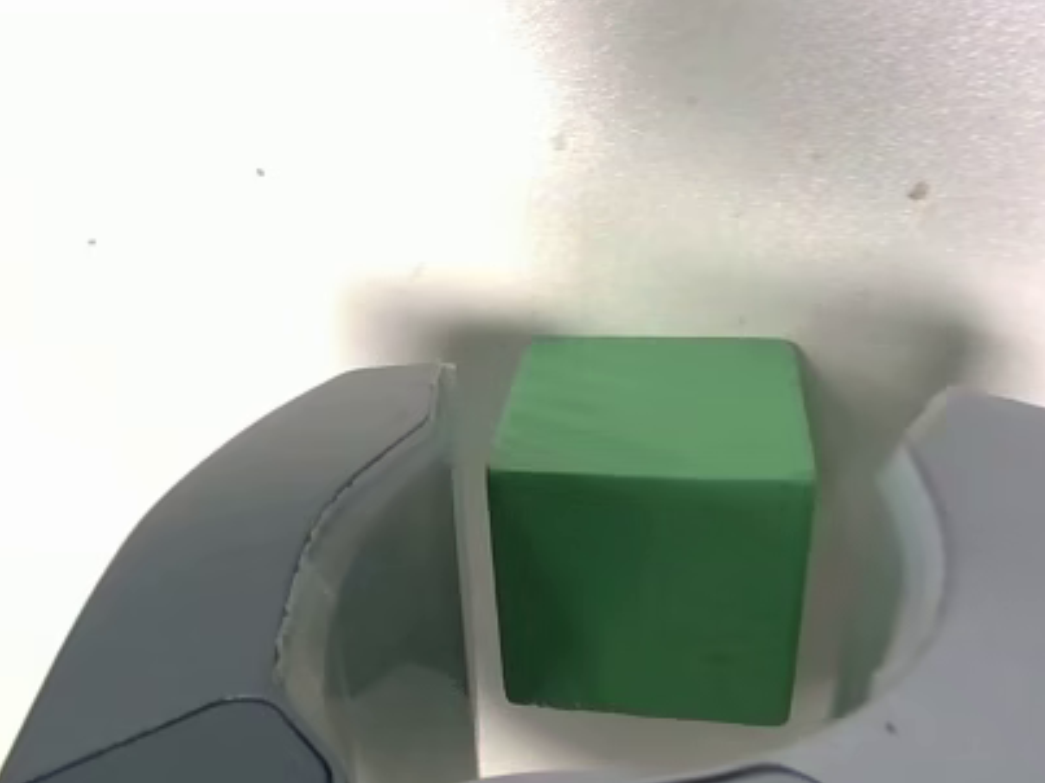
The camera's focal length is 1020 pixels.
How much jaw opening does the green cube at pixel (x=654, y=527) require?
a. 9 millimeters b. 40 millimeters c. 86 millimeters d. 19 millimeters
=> b
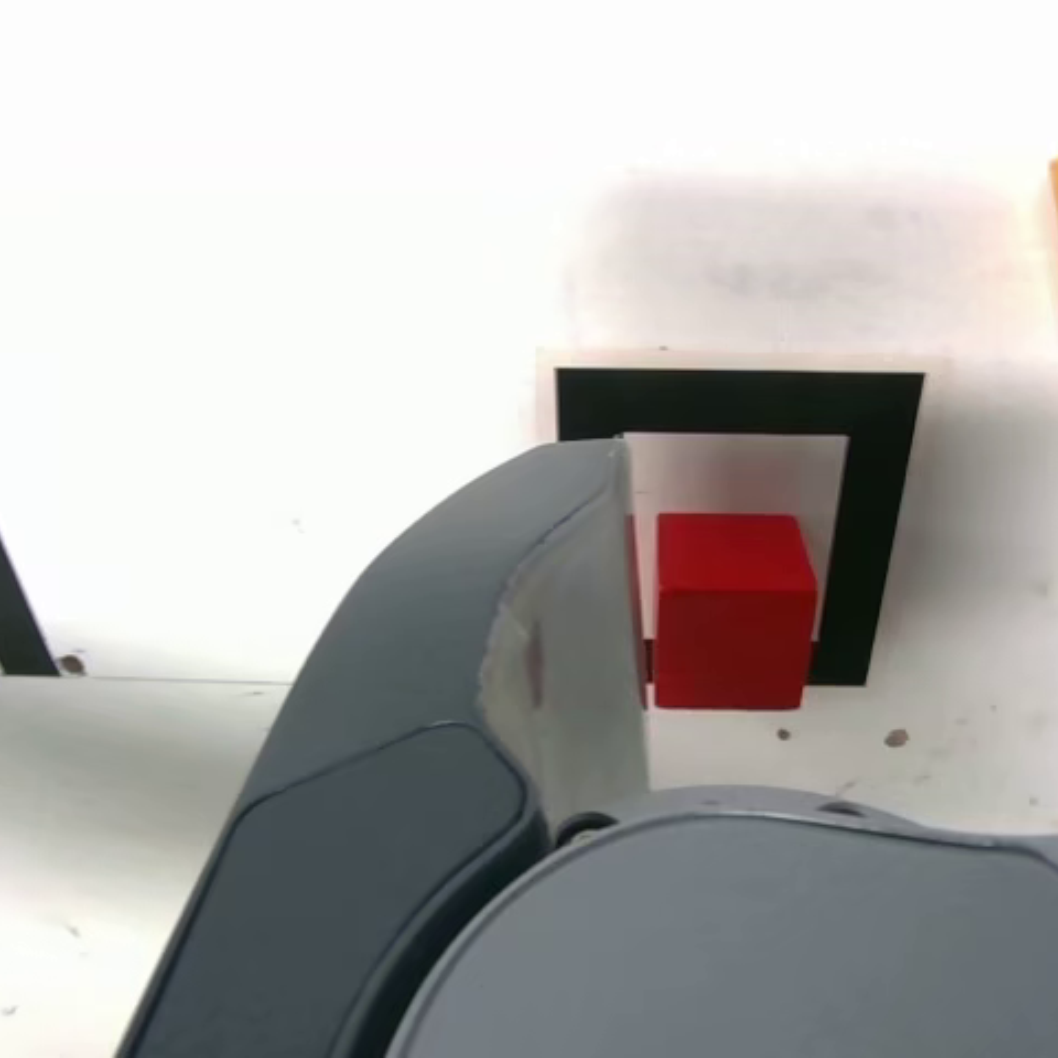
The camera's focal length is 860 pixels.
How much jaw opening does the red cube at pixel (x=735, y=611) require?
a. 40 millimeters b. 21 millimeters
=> a
